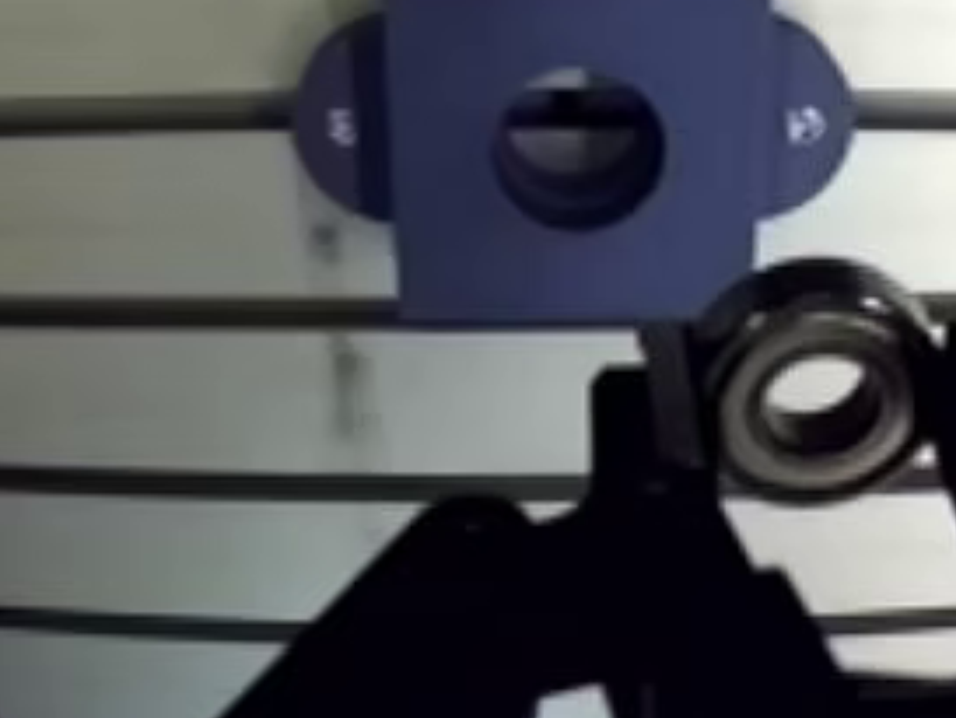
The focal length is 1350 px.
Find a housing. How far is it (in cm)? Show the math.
Pixel: (453, 152)
Edges: (292, 134), (852, 134)
Size in the image = 852 - 292 = 560 px
Actual size ≈ 11.9 cm
Distance from the camera = focal length * actual size / size in the image = 1350 * 11.9 / 560 = 28.7 cm
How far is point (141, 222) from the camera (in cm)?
29.8
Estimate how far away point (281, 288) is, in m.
0.306
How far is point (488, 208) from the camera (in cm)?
27.1
